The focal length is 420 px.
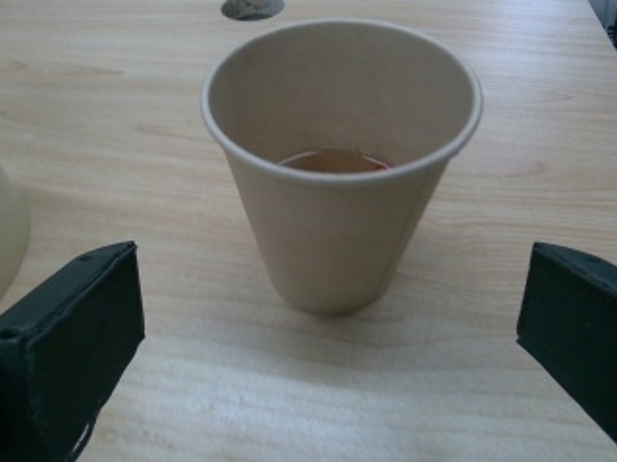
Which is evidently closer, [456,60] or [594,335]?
[594,335]

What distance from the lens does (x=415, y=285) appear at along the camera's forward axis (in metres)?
0.167

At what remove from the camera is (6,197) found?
0.177 meters

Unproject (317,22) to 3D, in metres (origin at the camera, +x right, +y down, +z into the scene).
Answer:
(0.003, -0.067, 0.133)

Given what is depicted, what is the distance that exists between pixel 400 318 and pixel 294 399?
0.162 feet

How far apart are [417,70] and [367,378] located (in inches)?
4.05

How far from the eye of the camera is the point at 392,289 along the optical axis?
16.6 centimetres

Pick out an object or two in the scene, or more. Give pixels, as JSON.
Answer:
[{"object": "cup", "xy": [340, 164]}]

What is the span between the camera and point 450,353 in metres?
0.150

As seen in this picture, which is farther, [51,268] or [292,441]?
[51,268]

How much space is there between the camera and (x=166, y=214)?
0.192 meters

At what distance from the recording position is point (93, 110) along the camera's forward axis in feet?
0.802

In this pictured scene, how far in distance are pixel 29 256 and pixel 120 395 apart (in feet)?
0.269

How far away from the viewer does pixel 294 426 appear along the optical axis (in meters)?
0.135

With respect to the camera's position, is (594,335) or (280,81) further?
(280,81)

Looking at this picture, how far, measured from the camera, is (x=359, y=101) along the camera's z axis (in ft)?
0.495

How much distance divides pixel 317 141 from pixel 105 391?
4.62 inches

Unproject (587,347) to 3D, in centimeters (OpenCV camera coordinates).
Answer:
(4.9, 2.1, 7.5)
